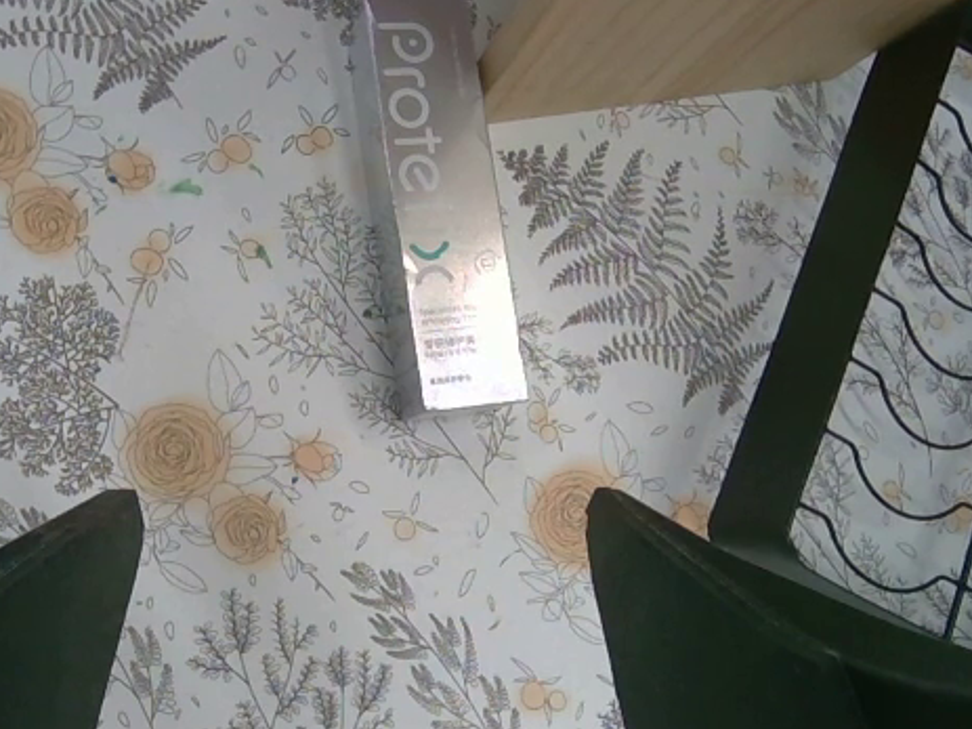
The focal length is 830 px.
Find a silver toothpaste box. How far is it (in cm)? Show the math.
Position in the image: (416, 76)
Opposite edges: (372, 208), (494, 189)
Size in pixels = √((494 − 372)² + (208 − 189)²) = 123 px
Actual size ≈ 4.9 cm
Distance from the camera = focal length × actual size / size in pixels = 830 × 4.9 / 123 = 33.1 cm
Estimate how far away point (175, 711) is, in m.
0.317
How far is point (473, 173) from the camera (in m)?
0.323
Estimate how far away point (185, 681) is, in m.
0.319
